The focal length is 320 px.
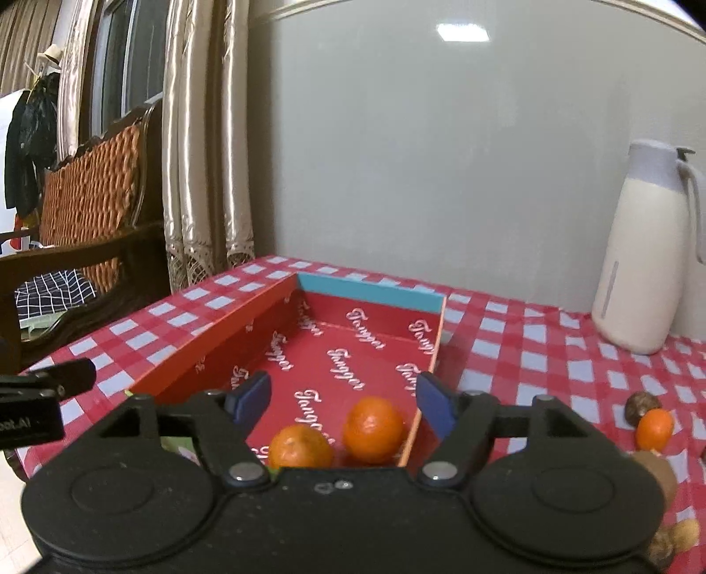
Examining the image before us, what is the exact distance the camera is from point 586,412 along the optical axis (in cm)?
22.4

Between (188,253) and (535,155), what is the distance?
0.64 metres

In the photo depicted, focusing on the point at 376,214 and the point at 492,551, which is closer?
the point at 492,551

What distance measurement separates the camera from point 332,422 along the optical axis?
0.762 feet

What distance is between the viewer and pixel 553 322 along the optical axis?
0.37 meters

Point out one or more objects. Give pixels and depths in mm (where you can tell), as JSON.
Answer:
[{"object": "red cardboard box", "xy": [282, 293], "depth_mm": 341}, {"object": "brown nut-like fruit", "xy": [642, 404]}, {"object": "white thermos jug", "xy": [640, 256]}]

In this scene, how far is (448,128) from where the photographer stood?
45.0 cm

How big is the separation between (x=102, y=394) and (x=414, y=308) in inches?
12.42

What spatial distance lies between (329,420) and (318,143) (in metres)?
0.51

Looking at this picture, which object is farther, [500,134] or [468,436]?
[500,134]

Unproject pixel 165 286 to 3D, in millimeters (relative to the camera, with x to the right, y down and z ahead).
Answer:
(-438, -32, 722)

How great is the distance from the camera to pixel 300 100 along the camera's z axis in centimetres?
55.2

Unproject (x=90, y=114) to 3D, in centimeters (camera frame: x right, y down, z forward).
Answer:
(-140.0, -101.7, 118.0)

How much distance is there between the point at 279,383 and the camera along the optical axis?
0.27m

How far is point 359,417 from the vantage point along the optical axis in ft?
0.63

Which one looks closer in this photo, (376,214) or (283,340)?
(283,340)

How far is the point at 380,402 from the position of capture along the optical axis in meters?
0.20

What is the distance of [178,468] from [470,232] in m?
0.52
